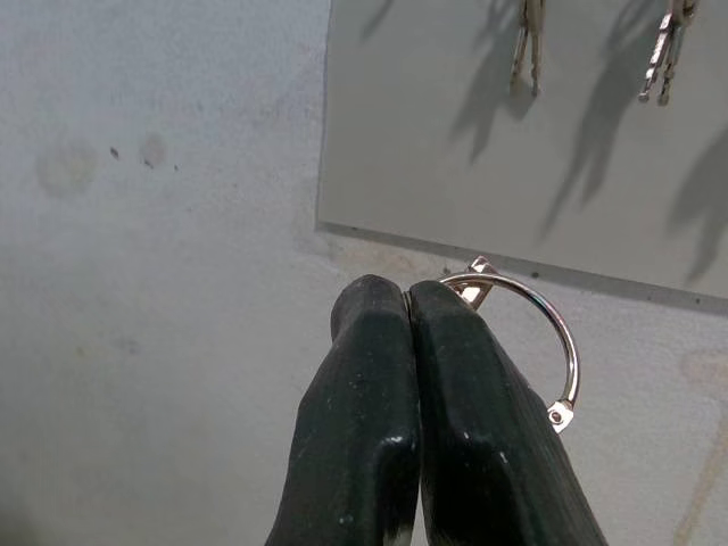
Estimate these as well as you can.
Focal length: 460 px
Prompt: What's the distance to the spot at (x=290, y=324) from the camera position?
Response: It's 35.8 centimetres away.

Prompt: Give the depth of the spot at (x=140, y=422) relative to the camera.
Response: 48.0 centimetres from the camera.

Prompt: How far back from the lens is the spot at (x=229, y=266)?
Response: That's 36.2 centimetres.

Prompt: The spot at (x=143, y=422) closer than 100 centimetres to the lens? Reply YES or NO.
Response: YES

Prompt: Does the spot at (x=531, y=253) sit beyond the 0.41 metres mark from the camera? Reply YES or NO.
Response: NO

